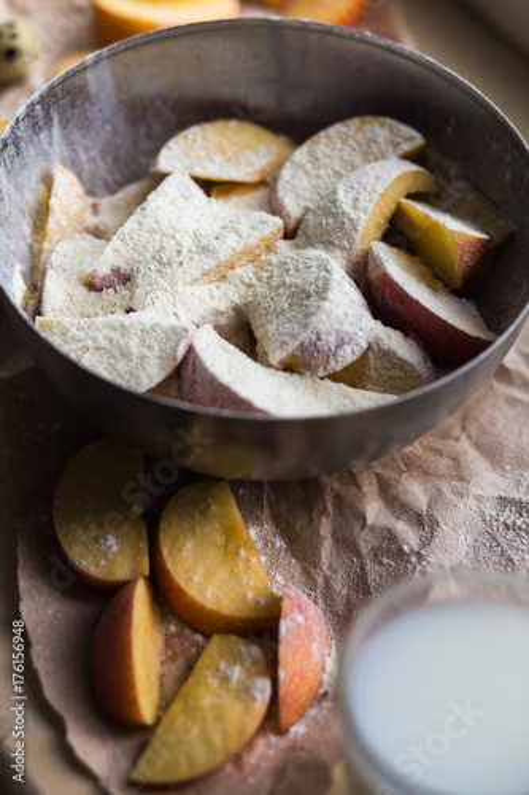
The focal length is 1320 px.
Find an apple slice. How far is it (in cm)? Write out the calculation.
Position in the image: (261, 383)
Edge pixels: (181, 366), (391, 398)
Size in the image = √((391 − 181)² + (398 − 366)²) = 212 px
Real size ≈ 7.6 cm
Depth = focal length × real size / size in the image = 1320 × 7.6 / 212 = 47.3 cm
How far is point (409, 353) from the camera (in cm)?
49.8
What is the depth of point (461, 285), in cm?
52.7
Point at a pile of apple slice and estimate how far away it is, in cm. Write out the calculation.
Position in the image: (269, 269)
Edge pixels: (35, 279), (488, 259)
Size in the image = √((488 − 35)² + (279 − 259)²) = 453 px
Real size ≈ 17.7 cm
Depth = focal length × real size / size in the image = 1320 × 17.7 / 453 = 51.6 cm
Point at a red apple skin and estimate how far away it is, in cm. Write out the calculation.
Position in the image: (119, 660)
Edge pixels: (119, 590), (121, 724)
Size in the image = √((121 − 119)² + (724 − 590)²) = 134 px
Real size ≈ 4.6 cm
Depth = focal length × real size / size in the image = 1320 × 4.6 / 134 = 45.3 cm
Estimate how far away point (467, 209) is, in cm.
55.0
